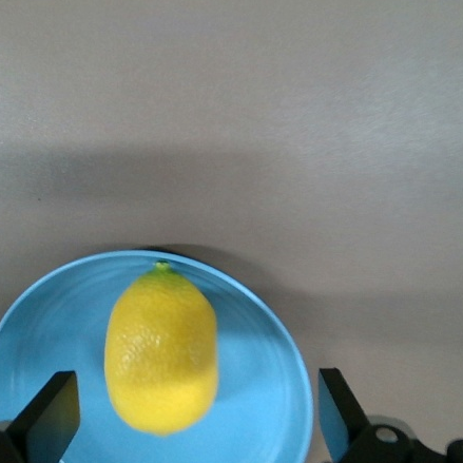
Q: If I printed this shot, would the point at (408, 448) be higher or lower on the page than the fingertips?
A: Lower.
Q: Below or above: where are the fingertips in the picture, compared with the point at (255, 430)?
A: Above.
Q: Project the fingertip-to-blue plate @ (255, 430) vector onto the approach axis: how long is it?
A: 3.3 in.
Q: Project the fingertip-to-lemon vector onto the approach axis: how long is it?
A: 1.3 in.
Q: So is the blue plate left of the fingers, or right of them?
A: Right.
